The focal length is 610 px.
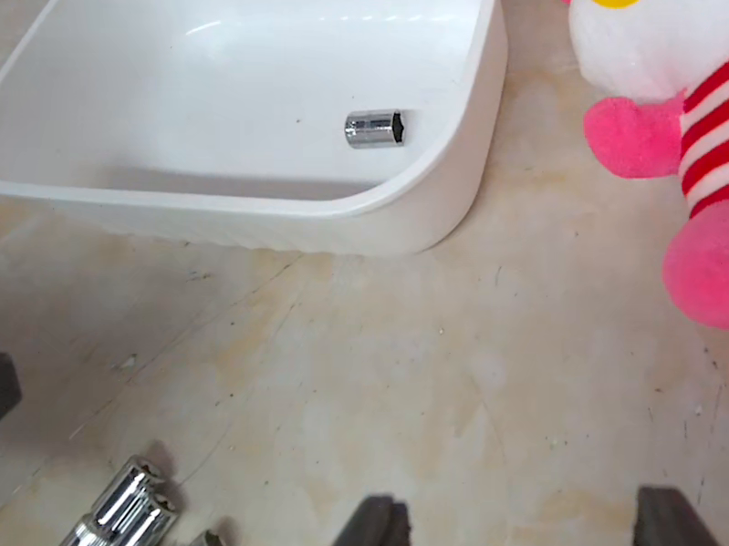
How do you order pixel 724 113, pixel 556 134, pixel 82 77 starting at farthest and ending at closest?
pixel 82 77
pixel 556 134
pixel 724 113

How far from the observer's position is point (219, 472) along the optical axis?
0.931 feet

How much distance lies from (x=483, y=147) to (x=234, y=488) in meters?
0.167

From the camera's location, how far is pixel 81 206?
0.288m

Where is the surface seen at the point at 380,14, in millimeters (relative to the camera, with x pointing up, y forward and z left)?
(138, 343, -11)

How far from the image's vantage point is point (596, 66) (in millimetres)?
236

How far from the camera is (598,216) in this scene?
254 millimetres

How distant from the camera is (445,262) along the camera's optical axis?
277mm

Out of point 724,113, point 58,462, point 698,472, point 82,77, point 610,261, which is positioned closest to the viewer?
point 724,113

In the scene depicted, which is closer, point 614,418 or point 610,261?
point 614,418

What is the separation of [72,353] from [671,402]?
278 millimetres

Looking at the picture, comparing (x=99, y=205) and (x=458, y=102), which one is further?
(x=99, y=205)

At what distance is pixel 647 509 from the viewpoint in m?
0.088

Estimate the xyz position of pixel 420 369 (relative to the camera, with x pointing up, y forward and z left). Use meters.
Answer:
(-0.036, 0.263, -0.026)

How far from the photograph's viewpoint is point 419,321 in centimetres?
27.2

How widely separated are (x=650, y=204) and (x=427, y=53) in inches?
5.79

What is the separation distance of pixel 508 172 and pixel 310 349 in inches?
4.58

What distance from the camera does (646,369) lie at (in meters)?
0.223

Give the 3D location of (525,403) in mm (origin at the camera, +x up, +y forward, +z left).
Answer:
(-47, 239, -64)

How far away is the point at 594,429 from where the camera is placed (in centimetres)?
22.4

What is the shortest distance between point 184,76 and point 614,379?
0.992ft

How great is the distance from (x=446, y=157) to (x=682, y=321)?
111 mm
